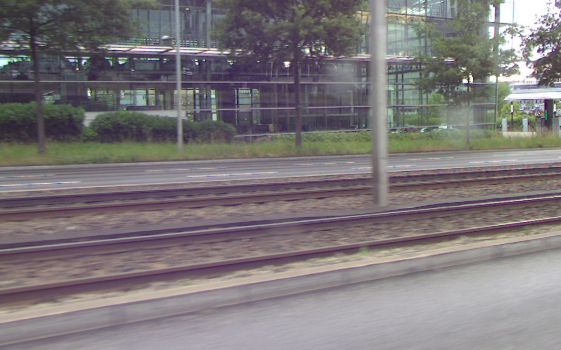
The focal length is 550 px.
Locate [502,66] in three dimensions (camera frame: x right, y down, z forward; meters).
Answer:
(12.29, -5.82, 31.00)

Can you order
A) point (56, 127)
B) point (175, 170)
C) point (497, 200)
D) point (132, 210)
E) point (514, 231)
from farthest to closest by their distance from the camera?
point (56, 127)
point (175, 170)
point (497, 200)
point (132, 210)
point (514, 231)

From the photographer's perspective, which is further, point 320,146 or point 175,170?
point 320,146

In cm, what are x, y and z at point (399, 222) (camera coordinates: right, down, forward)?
(182, 69, 877)

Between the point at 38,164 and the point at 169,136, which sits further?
the point at 169,136

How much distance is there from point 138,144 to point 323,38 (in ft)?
31.0

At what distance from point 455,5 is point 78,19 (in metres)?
22.6

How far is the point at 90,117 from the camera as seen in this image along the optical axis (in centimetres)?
2734

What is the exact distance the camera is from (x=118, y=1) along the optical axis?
18343 millimetres

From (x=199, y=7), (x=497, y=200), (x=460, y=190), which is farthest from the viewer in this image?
(x=199, y=7)

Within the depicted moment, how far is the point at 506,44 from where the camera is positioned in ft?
98.8

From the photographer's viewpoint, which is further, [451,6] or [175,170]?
[451,6]

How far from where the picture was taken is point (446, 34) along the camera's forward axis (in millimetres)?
32341

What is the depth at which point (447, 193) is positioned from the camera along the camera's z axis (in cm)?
1153

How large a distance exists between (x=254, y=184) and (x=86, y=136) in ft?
58.8

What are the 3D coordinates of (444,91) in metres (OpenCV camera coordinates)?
(9.42, -4.69, 32.10)

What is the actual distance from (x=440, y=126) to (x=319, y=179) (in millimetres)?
31652

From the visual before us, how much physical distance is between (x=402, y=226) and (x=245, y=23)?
2062 cm

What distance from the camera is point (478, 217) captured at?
9402 millimetres

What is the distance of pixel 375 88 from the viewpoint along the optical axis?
32.7 feet

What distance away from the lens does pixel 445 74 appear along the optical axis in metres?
32.1

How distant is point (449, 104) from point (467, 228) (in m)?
26.0

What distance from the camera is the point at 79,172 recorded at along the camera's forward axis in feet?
50.5
